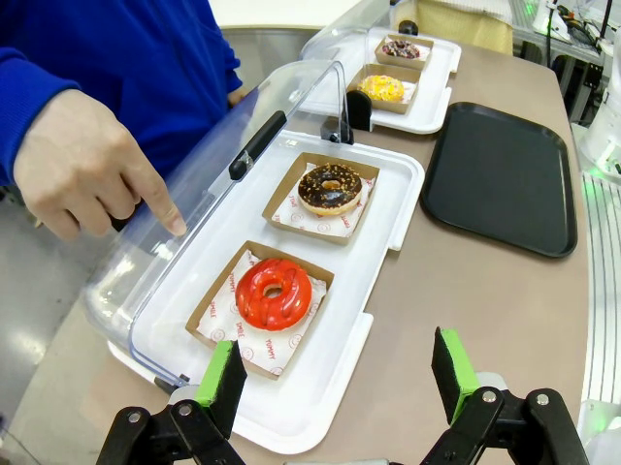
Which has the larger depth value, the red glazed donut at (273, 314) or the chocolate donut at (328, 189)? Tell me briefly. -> The chocolate donut is more distant.
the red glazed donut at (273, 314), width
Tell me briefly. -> My estimate is 9 cm.
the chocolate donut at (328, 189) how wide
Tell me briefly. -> roughly 9 cm
